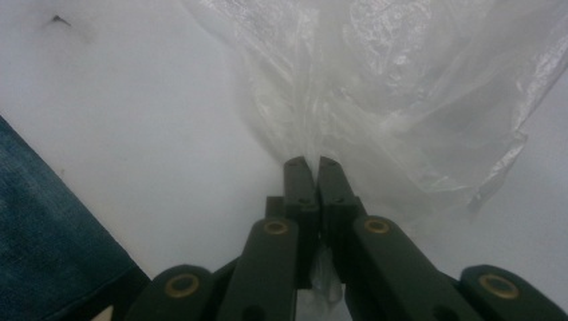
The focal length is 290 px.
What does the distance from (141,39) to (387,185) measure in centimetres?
12.5

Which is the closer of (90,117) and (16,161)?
(90,117)

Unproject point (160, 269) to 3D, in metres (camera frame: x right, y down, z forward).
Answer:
(-0.049, 0.043, 0.115)

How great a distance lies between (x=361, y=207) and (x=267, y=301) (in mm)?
42

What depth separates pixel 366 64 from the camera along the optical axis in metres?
0.110

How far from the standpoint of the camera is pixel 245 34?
0.378 feet

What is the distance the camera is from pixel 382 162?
9.7 cm

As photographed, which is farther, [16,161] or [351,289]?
[16,161]

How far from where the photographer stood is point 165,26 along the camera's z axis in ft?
0.444

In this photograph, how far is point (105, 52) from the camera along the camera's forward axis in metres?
0.133

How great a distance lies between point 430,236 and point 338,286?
38mm

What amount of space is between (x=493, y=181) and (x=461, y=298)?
67 mm

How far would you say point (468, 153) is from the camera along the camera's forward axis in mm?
101

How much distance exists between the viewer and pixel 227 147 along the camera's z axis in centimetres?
12.4

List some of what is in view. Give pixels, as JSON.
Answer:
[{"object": "film", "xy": [315, 142]}]

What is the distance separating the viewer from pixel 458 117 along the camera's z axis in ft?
0.346

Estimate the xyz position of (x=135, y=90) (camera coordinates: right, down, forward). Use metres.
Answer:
(-0.066, -0.031, 0.129)

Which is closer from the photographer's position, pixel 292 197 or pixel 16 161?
pixel 292 197
